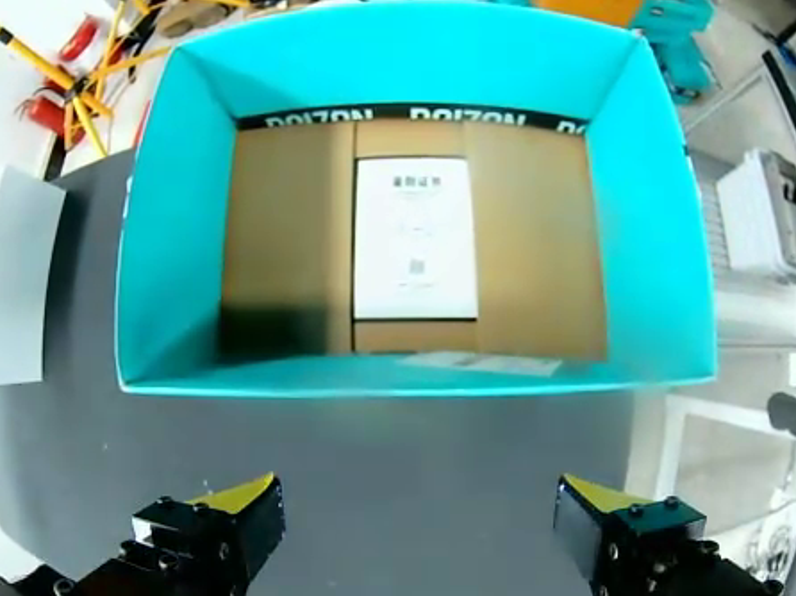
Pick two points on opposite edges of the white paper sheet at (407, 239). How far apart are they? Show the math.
True span ≈ 11.4 cm
Endpoints: (354, 239), (473, 239)
Span in pixels = 473 − 354 = 119 px
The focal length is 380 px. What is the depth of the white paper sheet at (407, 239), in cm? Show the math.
Distance from the camera = focal length × true span ÷ span in pixels = 380 × 11.4 ÷ 119 = 36.4 cm
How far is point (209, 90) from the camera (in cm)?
25.4
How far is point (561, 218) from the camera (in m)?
0.35
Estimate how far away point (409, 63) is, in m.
0.26
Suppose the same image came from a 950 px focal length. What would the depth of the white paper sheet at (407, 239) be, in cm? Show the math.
Distance from the camera = focal length × true span ÷ span in pixels = 950 × 11.4 ÷ 119 = 91.0 cm
